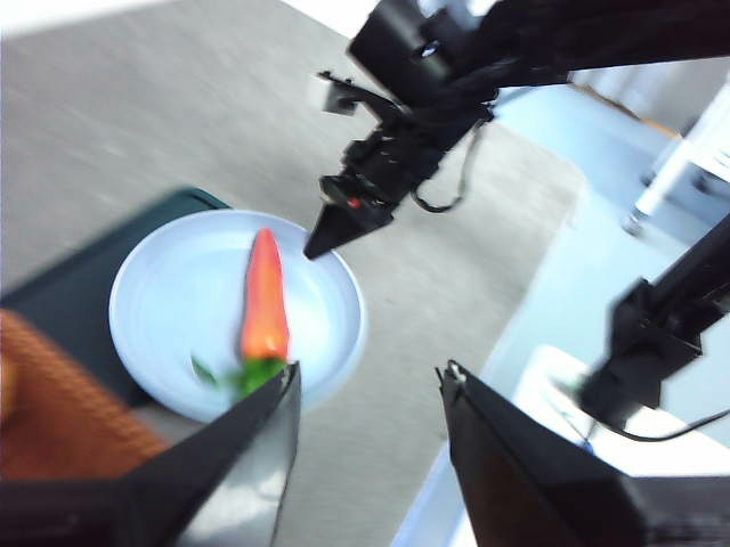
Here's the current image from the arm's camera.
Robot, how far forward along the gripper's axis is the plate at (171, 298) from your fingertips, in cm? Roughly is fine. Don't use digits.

Thirty-four centimetres

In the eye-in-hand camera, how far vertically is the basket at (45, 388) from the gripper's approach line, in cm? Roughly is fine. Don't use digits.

Thirteen centimetres down

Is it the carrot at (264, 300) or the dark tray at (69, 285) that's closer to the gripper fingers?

The carrot

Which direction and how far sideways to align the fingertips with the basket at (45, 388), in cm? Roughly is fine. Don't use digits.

Twenty-three centimetres left

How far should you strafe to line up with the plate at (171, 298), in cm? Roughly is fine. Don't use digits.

Nineteen centimetres left

